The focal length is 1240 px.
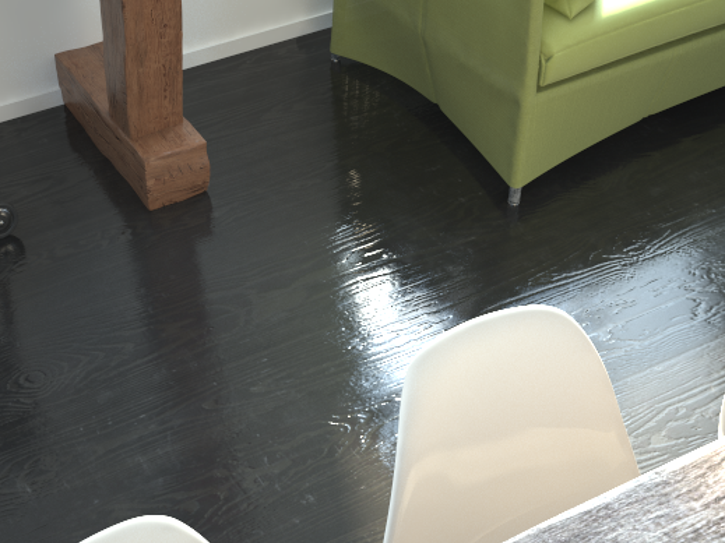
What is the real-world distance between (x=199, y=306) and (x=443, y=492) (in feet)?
4.37

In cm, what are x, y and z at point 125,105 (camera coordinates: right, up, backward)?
(-59, 41, -305)

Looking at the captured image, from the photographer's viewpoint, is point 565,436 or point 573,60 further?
point 573,60

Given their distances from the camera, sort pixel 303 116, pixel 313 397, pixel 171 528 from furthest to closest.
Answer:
pixel 303 116, pixel 313 397, pixel 171 528

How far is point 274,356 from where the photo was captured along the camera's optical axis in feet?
8.88

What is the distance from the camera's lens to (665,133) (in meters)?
3.43

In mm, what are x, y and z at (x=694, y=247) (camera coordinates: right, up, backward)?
(787, 53, -3034)

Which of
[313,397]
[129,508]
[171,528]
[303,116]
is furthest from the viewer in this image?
[303,116]

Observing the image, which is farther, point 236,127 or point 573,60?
point 236,127

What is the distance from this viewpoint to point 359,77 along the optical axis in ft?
12.0

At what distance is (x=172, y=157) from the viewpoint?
10.1ft

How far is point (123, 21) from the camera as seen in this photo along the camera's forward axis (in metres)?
2.87

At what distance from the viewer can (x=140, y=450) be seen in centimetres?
248

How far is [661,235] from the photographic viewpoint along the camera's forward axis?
307cm

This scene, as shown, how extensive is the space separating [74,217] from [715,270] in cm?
156

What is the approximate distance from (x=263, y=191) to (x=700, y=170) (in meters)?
1.12

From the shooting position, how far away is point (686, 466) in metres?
1.41

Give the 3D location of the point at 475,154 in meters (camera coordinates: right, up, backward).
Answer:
(0.30, 0.31, -3.35)

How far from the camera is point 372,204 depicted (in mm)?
3161

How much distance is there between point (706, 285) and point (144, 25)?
1.43m

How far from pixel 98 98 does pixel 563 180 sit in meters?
1.23

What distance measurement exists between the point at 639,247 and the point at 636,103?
44cm
